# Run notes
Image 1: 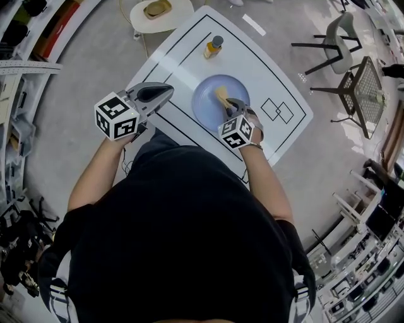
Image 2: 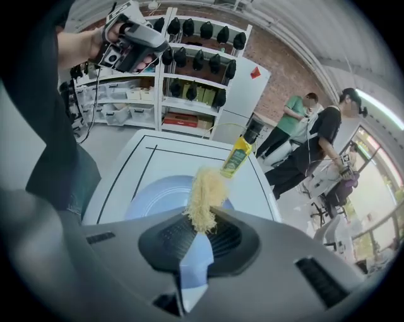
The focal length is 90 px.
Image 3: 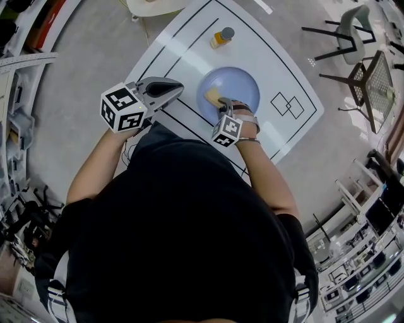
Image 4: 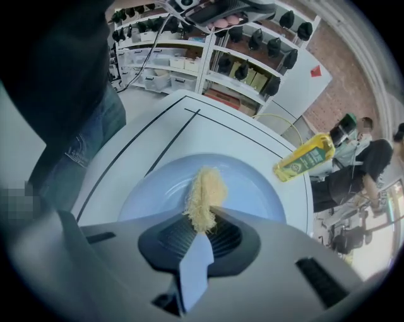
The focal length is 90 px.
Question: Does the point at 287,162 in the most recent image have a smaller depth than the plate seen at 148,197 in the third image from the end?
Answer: Yes.

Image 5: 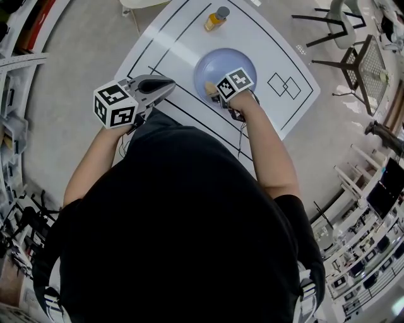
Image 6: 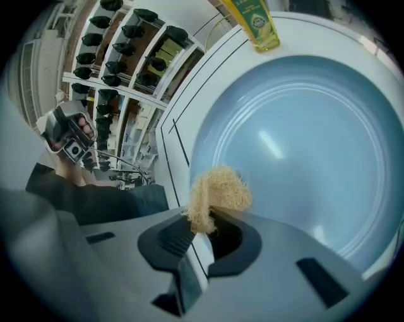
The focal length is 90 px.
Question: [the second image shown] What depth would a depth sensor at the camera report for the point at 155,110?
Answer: 141.1 centimeters.

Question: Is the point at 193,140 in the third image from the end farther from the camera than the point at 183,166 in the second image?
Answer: No.

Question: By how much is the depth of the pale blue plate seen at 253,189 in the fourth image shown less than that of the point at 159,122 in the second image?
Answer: 141.7 centimeters.

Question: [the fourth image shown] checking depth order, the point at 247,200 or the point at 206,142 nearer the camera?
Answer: The point at 247,200.

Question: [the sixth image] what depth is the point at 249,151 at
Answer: 10.4 centimeters.

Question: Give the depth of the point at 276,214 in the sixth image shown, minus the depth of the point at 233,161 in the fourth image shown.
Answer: -8.2 centimeters.

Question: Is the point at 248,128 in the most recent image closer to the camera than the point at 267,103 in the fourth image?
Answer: Yes.

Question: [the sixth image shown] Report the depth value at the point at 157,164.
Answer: 239.9 centimeters.

